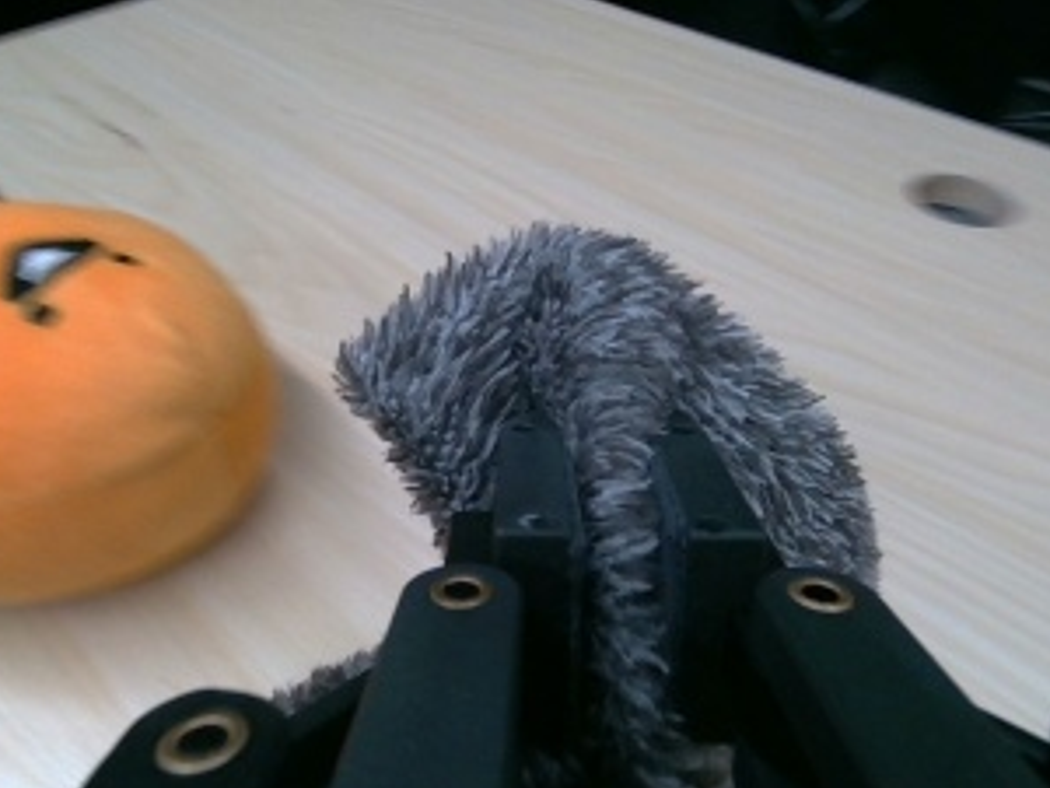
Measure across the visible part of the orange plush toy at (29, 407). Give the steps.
Real size: about 10.4 cm
Opposite edges: (29, 204), (29, 604)
Apparent size = 604 - 204 = 400 px
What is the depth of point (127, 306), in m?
0.188
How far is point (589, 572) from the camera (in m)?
0.087
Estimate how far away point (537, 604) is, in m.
0.078
